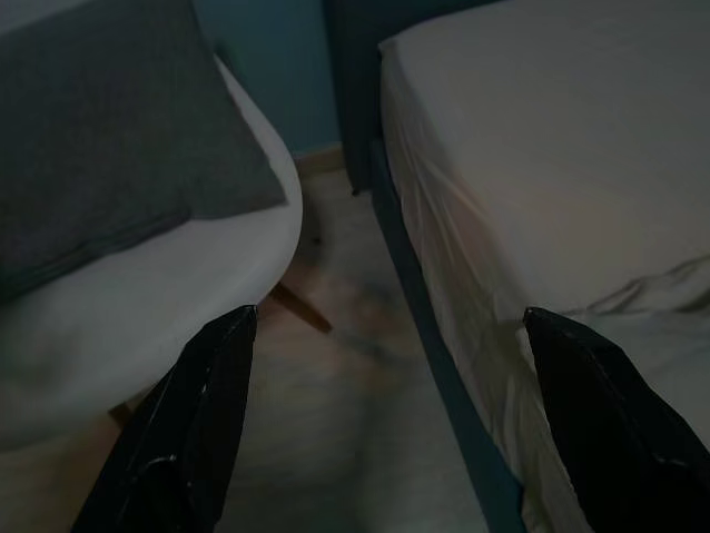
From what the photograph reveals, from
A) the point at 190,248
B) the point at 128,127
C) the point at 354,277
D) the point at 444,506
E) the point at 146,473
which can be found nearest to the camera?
the point at 146,473

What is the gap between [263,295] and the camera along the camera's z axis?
1.506 ft

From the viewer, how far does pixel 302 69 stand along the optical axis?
762 mm

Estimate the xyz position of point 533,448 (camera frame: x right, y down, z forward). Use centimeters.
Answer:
(15.9, 16.2, 39.8)

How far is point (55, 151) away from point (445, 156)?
37.0cm

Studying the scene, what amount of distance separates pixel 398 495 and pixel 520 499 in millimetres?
357

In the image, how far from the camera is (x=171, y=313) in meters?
0.438

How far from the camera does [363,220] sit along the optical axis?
962 mm

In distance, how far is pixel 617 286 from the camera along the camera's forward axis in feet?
1.203

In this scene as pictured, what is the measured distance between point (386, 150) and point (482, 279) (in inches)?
13.86

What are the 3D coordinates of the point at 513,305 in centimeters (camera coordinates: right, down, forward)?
(13.8, 3.4, 38.9)

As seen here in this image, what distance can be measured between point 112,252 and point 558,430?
46.0 cm

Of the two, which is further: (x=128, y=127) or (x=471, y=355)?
(x=471, y=355)

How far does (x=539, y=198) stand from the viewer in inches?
16.79

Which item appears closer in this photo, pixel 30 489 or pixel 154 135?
pixel 154 135

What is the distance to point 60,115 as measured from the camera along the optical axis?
0.382 meters

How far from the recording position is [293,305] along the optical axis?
760mm

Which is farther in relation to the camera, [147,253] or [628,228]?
[147,253]

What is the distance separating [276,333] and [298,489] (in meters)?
0.280

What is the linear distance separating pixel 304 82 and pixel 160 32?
1.244ft

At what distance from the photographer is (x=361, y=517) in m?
0.779

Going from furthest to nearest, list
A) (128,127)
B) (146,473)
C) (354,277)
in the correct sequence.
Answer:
1. (354,277)
2. (128,127)
3. (146,473)

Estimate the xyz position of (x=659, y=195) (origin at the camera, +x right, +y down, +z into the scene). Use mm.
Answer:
(285, -67, 414)
